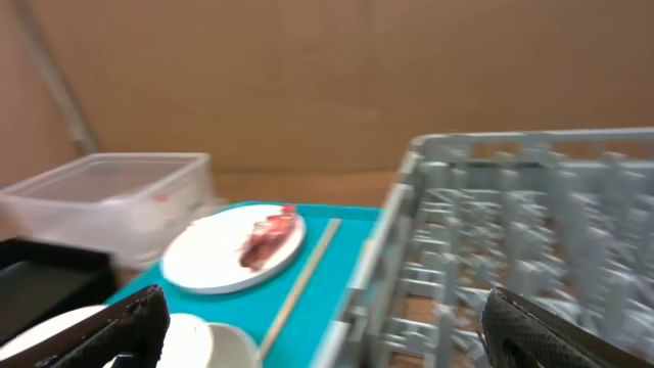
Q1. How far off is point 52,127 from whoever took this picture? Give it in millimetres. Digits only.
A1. 897

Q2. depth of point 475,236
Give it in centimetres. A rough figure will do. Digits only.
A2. 37

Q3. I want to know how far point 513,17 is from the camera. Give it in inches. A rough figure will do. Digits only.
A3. 18

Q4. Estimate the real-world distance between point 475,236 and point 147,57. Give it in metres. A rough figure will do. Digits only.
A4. 0.72

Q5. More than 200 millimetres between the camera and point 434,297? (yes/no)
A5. Yes.

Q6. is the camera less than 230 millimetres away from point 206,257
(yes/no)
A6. No.

